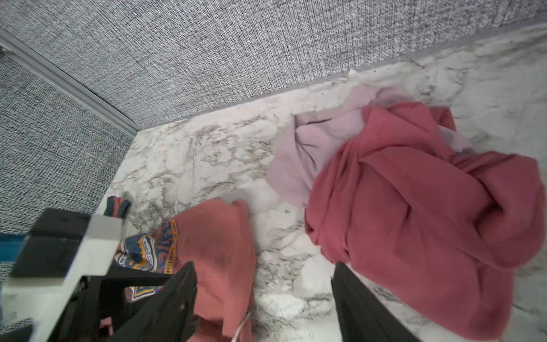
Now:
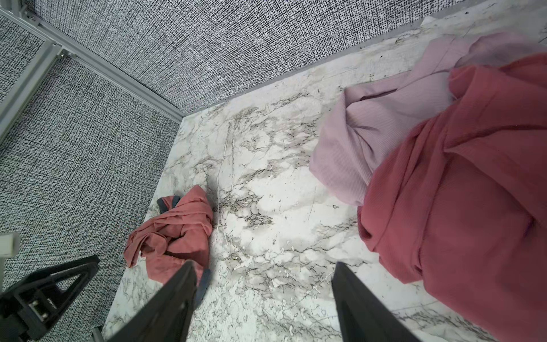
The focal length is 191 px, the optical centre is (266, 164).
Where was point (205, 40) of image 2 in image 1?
[171, 59]
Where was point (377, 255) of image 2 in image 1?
[319, 247]
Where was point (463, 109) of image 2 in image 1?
[368, 132]
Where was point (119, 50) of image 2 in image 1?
[71, 54]
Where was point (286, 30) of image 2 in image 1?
[248, 62]
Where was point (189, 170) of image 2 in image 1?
[142, 185]
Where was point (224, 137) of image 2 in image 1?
[185, 152]
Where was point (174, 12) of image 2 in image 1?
[142, 30]
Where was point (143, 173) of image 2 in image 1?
[83, 188]
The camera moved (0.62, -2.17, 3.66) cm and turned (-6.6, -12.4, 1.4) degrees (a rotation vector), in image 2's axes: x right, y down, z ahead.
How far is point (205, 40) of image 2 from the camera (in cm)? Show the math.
Match in image 1: (171, 59)
Lens distortion: small, but non-square pixels can throw off triangulation
Depth by eye: about 45.7 cm
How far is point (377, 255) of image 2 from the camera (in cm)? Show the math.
Match in image 1: (319, 247)
Lens distortion: small, but non-square pixels can throw off triangulation
Depth by eye: about 23.2 cm
